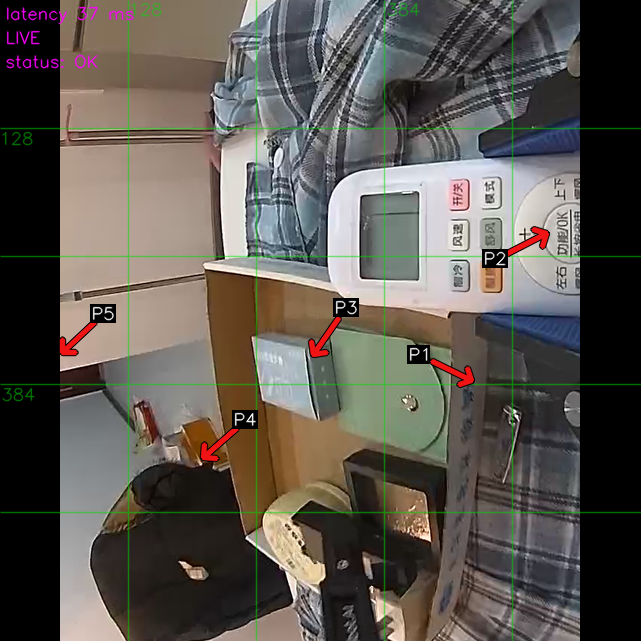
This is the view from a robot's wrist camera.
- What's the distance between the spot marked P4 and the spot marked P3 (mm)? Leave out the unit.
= 2106
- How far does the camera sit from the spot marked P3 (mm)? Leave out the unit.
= 268
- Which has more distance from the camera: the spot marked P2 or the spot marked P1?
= spot marked P1
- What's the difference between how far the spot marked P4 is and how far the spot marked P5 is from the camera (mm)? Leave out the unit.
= 740
